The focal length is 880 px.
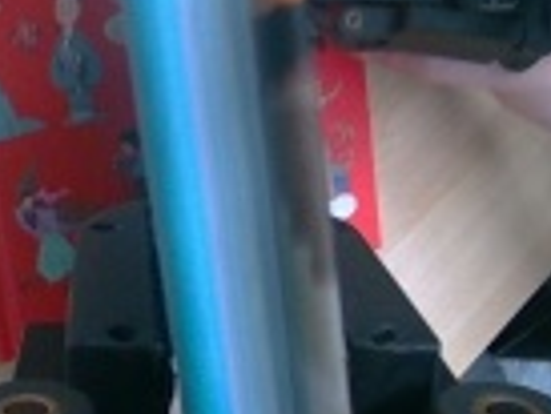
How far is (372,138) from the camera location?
373mm

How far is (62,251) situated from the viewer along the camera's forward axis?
11.06 inches

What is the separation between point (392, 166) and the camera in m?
0.40

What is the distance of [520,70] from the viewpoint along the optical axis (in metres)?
0.29

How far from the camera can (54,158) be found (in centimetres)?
27.8

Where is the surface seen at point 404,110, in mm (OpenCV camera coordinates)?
(54, -41, 399)

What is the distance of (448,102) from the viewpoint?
1.370 feet

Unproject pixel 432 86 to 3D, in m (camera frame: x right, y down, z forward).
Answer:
(0.067, -0.053, 0.409)

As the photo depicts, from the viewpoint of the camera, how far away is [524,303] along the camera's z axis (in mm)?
479

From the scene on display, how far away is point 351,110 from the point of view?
0.36 meters

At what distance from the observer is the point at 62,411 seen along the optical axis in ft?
0.24

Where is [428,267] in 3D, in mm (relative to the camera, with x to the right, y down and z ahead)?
(67, 28, 415)

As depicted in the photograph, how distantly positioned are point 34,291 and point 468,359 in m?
0.24

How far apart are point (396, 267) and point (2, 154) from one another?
197 millimetres
